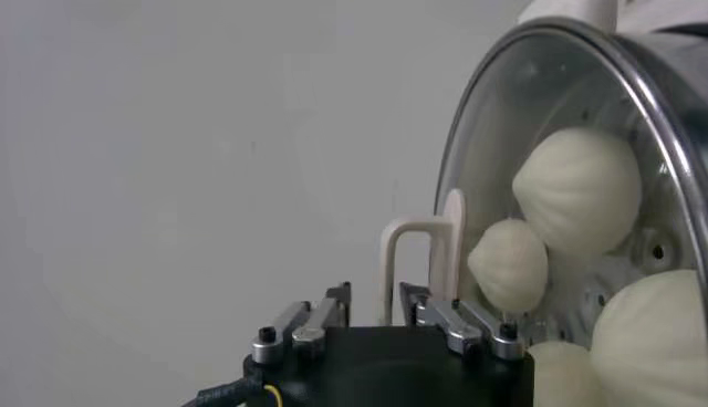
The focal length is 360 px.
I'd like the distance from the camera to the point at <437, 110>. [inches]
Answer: Approximately 22 in.
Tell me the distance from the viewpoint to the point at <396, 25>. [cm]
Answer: 55 cm or so.
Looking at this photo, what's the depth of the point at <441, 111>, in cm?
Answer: 55 cm, roughly.
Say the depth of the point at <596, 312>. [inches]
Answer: About 9 in from the camera.
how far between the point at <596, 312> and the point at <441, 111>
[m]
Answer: I'd say 0.39 m.
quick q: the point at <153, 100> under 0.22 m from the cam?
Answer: No
